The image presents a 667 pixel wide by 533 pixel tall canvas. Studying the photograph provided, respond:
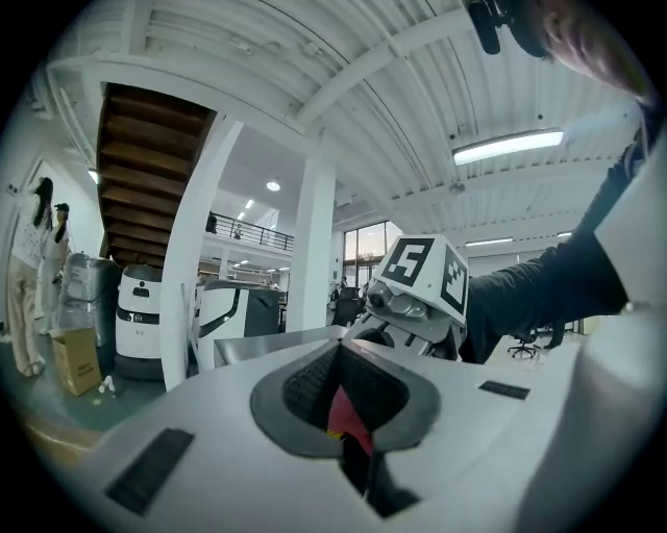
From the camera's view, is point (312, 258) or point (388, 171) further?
point (388, 171)

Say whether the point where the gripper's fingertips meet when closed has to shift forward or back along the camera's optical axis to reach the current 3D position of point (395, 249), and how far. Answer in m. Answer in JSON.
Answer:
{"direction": "forward", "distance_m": 0.069}

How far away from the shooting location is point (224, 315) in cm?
107.6

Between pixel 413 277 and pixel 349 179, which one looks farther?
pixel 349 179

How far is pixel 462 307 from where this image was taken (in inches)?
4.92

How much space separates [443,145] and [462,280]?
2.095 meters

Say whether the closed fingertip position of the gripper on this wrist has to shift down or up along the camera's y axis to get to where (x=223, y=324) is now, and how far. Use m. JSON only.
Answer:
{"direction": "down", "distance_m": 0.446}

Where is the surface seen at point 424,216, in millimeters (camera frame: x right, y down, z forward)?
(1849, -984, 3018)

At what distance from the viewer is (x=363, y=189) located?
2017 millimetres

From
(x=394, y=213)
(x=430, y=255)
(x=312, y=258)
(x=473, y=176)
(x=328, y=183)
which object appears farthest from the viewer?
(x=394, y=213)

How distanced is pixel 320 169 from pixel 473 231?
4044 millimetres

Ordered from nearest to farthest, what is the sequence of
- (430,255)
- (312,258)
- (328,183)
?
(430,255)
(312,258)
(328,183)

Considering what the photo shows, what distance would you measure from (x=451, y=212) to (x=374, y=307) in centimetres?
357.8

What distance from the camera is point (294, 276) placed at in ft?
4.041

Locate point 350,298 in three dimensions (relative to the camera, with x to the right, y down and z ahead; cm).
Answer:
(19.3, 51.4, 221.2)

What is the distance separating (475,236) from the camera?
10.706 ft

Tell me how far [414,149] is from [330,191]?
1.163 m

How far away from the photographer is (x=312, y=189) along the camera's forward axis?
4.159ft

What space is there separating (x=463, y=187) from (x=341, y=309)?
2214 millimetres

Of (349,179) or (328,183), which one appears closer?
(328,183)

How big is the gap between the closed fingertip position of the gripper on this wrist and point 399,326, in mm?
67

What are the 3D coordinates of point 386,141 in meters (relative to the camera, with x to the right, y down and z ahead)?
(0.542, -1.351, 1.453)

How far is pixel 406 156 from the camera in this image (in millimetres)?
1626

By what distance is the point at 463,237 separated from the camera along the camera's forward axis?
11.325ft

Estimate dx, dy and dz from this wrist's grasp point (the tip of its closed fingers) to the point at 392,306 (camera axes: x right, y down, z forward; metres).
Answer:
(0.048, -0.008, 0.043)

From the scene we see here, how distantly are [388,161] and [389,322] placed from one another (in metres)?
2.194

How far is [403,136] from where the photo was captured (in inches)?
53.34
